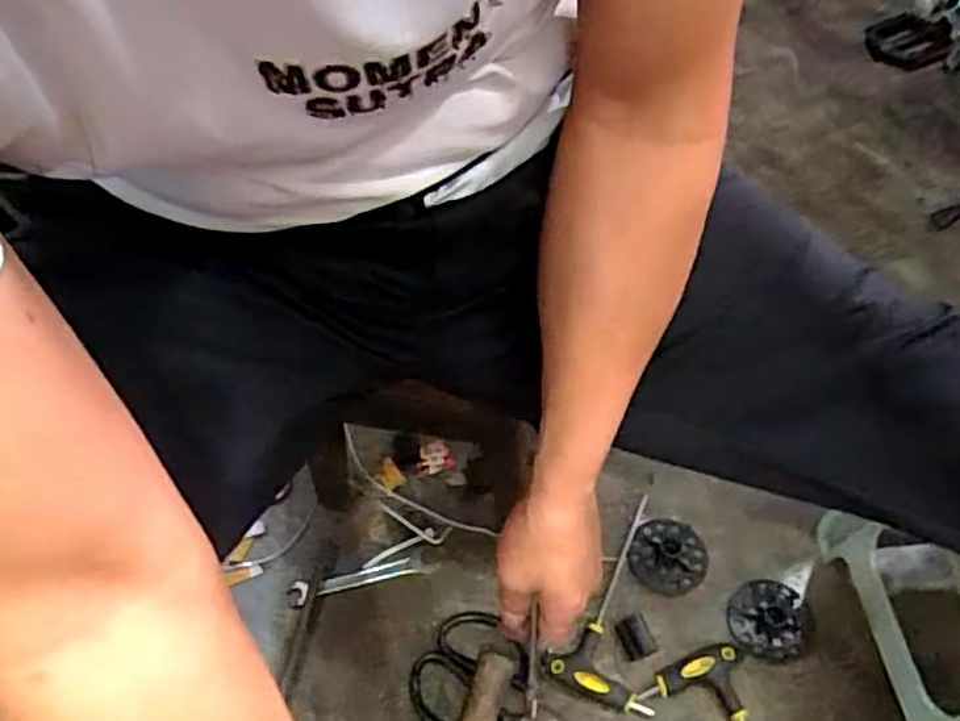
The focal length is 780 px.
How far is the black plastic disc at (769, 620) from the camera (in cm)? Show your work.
Opposite edges: (766, 578), (766, 659)
Actual size parallel to the image plane ≈ 7.4 cm
Size in pixels = 659 - 578 = 81 px
Depth = focal length · actual size / size in pixels = 780 · 7.4 / 81 = 71.3 cm
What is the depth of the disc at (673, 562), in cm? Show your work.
Opposite edges: (627, 557), (709, 557)
Actual size parallel to the image plane ≈ 8.0 cm
Size in pixels = 709 - 627 = 82 px
Depth = focal length · actual size / size in pixels = 780 · 8.0 / 82 = 76.1 cm
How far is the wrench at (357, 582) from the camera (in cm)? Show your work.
Opposite edges: (289, 597), (422, 560)
Actual size parallel to the image plane ≈ 13.3 cm
Size in pixels = √((422 - 289)² + (597 - 560)²) = 138 px
Depth = focal length · actual size / size in pixels = 780 · 13.3 / 138 = 75.2 cm
